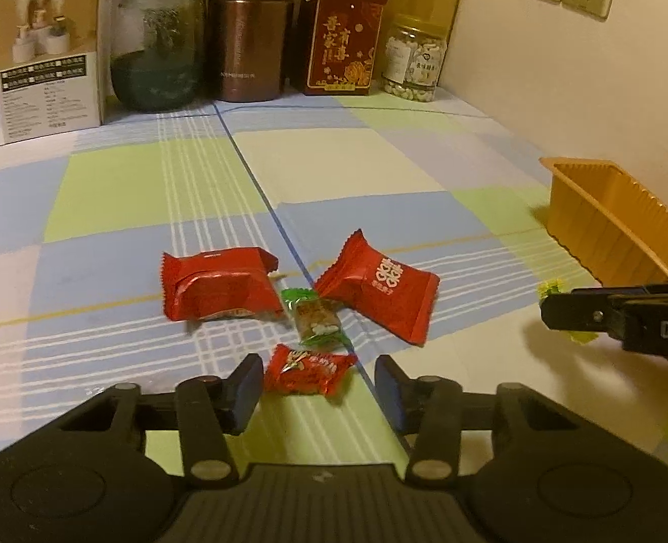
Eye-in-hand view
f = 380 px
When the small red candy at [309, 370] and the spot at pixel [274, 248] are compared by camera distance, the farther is the spot at pixel [274, 248].
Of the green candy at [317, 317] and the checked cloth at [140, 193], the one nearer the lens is the green candy.
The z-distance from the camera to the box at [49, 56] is 265mm.
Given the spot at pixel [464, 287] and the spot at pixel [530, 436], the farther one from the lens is the spot at pixel [464, 287].
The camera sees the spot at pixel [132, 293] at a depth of 197mm.
